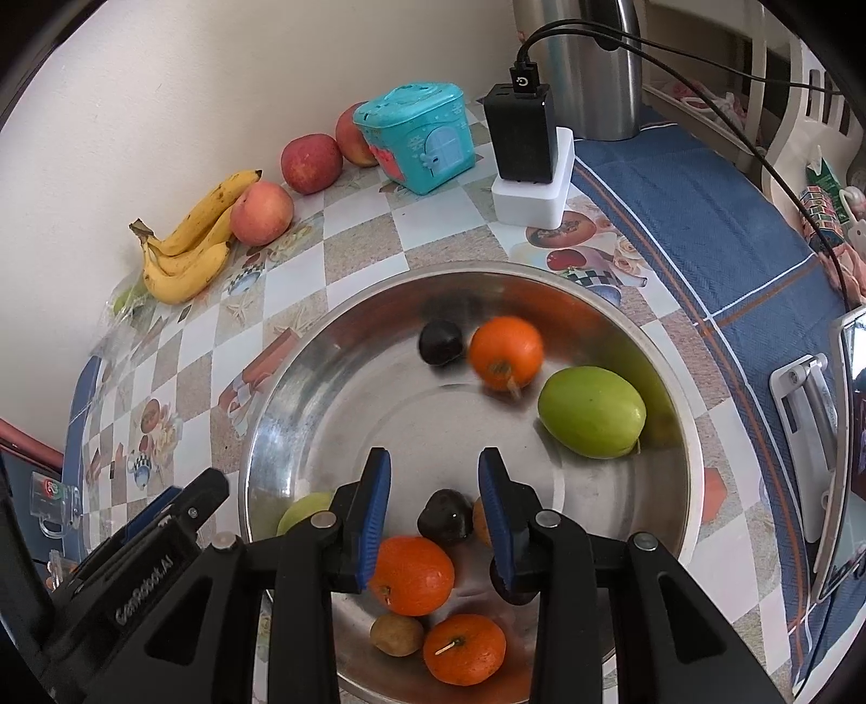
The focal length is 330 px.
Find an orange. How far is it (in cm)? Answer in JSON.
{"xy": [504, 354], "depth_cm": 15.2}
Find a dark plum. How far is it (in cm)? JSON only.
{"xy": [441, 343], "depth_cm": 17.4}
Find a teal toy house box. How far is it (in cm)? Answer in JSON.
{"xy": [415, 138], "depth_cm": 20.8}
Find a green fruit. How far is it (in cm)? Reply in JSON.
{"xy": [594, 412], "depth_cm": 12.2}
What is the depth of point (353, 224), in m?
0.269
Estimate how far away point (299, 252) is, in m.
0.277
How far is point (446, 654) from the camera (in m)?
0.101
